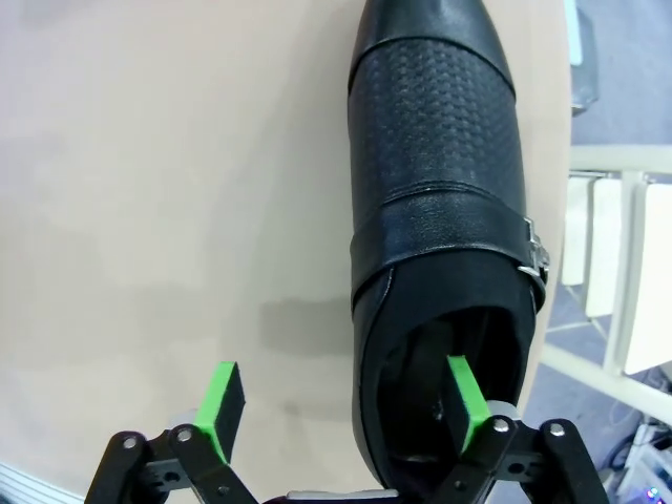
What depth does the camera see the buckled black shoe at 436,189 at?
Approx. 11.9 cm.
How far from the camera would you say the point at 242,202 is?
Approx. 19.8 cm.
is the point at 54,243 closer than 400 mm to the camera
Yes.
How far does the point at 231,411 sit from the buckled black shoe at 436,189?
Approx. 10.0 cm.
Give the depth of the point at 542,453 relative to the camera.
Approx. 8.4 cm.
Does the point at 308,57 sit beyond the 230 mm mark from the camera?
No.
